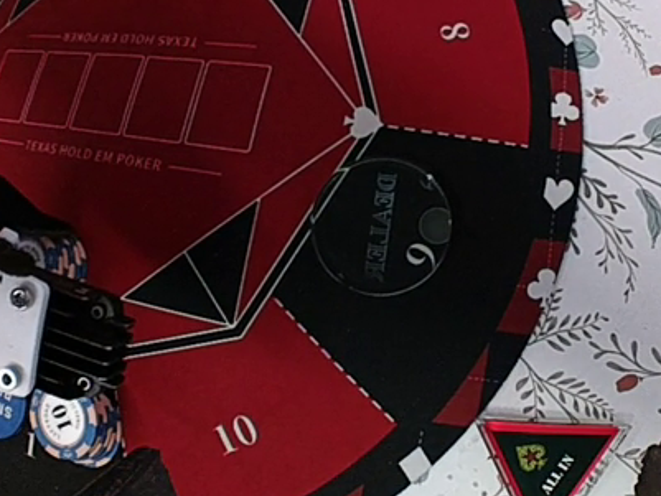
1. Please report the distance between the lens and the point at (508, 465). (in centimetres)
21.8 centimetres.
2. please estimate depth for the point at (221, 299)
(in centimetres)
25.1 centimetres.
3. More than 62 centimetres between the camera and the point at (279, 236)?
No.
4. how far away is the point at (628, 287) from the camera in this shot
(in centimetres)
22.2 centimetres.
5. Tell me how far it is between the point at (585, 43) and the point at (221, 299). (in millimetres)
213 millimetres.
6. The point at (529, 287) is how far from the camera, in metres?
0.228 metres.
